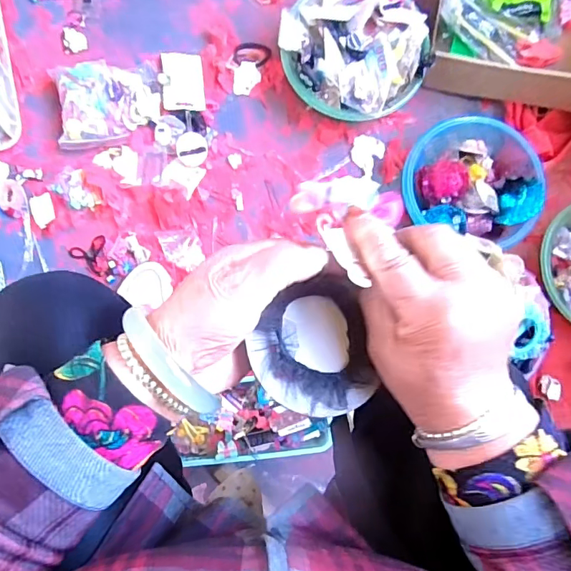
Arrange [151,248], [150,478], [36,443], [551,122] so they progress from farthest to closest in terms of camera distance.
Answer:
[551,122] → [151,248] → [150,478] → [36,443]

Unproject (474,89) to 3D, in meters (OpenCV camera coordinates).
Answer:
(0.331, -0.336, 0.935)

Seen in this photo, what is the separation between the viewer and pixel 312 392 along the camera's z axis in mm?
269

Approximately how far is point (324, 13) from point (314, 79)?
100 mm

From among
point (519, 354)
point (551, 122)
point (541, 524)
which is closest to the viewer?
point (541, 524)

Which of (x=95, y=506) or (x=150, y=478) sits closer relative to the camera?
(x=95, y=506)

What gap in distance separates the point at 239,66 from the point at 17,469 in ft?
2.69

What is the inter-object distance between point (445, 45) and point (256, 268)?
33.79 inches

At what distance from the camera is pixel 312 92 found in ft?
2.75

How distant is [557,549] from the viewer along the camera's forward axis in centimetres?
24.9

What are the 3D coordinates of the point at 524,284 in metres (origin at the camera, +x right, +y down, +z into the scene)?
(0.371, 0.007, 0.780)

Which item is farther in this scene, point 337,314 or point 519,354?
point 519,354

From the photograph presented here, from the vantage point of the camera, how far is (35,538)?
22.5 cm

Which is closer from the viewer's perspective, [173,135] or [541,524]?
[541,524]

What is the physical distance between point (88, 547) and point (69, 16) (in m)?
0.90

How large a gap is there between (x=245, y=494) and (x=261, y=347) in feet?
0.98

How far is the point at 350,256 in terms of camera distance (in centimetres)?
27.0

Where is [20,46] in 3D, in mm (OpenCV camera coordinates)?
(-458, -400, 844)

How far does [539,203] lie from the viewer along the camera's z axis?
0.81 meters

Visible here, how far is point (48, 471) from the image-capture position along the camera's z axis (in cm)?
22.1

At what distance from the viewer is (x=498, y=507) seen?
0.26 metres

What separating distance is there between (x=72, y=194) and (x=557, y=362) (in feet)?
2.85

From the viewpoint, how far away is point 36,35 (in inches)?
33.61
